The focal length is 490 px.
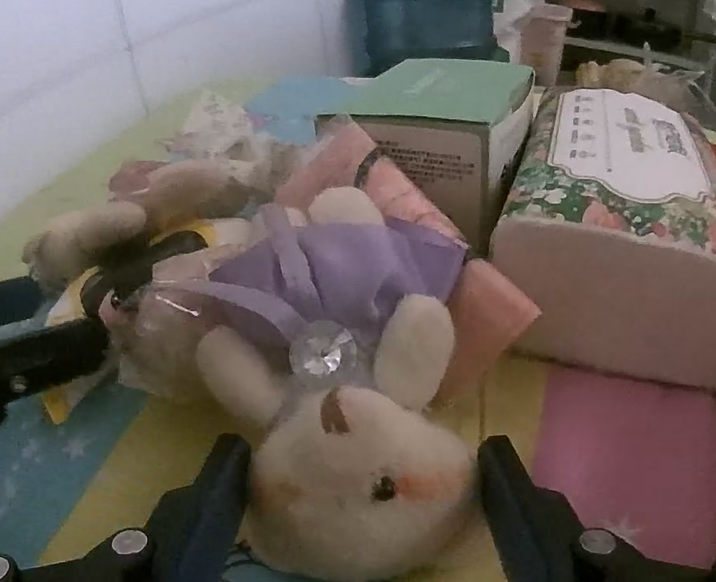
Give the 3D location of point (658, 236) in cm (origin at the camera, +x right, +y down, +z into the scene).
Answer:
(7.8, -1.5, 11.1)

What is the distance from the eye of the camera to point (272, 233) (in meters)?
0.124

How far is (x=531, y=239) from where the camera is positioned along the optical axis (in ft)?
0.414

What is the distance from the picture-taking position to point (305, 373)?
0.364ft

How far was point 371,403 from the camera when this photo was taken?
9.8cm

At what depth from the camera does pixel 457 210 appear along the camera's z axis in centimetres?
16.5

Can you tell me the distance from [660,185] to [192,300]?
0.451ft

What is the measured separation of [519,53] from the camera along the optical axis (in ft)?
3.762

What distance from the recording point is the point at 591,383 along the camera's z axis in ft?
0.473

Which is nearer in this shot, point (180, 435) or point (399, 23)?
point (180, 435)

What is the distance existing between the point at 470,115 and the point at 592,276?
6.4 centimetres

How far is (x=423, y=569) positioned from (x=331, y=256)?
8.1 cm

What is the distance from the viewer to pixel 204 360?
118 millimetres

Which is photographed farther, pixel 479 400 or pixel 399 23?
pixel 399 23

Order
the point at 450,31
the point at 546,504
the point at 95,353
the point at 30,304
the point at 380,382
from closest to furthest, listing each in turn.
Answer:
the point at 546,504 < the point at 380,382 < the point at 95,353 < the point at 30,304 < the point at 450,31

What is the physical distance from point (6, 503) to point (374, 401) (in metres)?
0.139

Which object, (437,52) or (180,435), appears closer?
(180,435)

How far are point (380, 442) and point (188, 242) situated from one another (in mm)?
113

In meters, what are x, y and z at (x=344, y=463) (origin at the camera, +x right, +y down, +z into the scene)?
(-0.003, 0.034, 0.094)

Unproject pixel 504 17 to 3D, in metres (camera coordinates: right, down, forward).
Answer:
(0.363, -0.692, 1.067)

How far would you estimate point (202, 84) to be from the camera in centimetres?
52.3

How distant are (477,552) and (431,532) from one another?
0.025 meters

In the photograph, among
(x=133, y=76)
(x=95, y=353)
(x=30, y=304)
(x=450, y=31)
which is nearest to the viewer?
(x=95, y=353)
